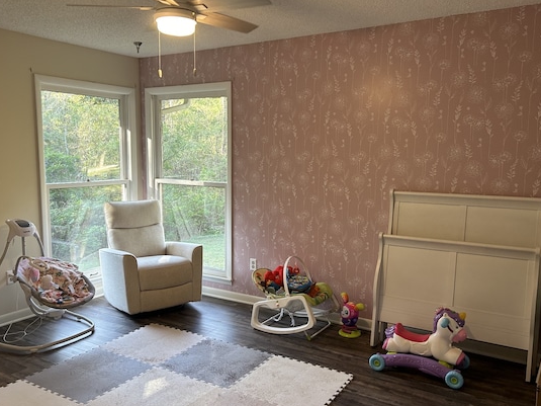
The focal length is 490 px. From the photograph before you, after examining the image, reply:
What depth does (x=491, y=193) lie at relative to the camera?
349 centimetres

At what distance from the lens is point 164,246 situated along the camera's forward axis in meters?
4.80

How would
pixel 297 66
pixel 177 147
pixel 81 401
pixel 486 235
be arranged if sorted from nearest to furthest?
pixel 81 401, pixel 486 235, pixel 297 66, pixel 177 147

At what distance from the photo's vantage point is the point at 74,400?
2.79 metres

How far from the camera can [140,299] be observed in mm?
4140

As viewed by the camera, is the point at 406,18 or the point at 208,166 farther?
the point at 208,166

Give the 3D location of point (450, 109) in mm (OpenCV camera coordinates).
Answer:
(1319, -682, 3597)

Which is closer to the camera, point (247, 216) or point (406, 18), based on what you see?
point (406, 18)

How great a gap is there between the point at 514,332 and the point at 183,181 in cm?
331

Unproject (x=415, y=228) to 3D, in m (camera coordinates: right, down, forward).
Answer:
(1.09, 0.19, 3.70)

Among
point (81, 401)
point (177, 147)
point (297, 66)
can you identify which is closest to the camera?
point (81, 401)

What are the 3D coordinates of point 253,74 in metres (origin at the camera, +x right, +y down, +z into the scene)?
(-0.16, -1.17, 4.45)

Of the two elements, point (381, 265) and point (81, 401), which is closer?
point (81, 401)

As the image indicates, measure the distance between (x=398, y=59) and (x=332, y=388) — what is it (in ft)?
8.00

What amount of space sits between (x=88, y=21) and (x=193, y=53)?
1.27 metres

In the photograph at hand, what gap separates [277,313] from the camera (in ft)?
14.3

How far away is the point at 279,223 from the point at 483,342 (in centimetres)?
191

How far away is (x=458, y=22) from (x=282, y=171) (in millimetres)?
1814

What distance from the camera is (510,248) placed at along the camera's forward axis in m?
3.21

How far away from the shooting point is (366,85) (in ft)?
12.8

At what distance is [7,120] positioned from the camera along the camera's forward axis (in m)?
4.00

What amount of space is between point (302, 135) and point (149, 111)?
1.87 metres

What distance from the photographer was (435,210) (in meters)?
3.62
